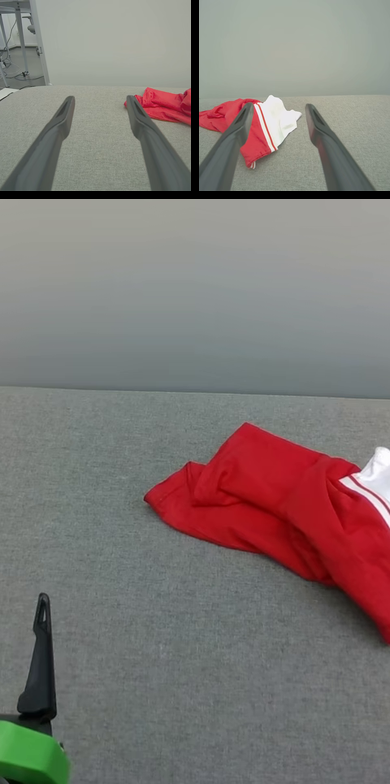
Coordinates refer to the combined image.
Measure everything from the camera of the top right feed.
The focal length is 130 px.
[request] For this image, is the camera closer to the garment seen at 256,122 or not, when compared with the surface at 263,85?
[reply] yep
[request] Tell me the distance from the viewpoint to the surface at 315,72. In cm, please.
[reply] 66.5
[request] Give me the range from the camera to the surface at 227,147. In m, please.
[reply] 0.065
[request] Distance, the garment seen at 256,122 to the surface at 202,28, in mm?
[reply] 644
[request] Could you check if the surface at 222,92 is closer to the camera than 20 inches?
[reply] nope
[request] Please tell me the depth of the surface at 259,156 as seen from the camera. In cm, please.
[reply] 22.5
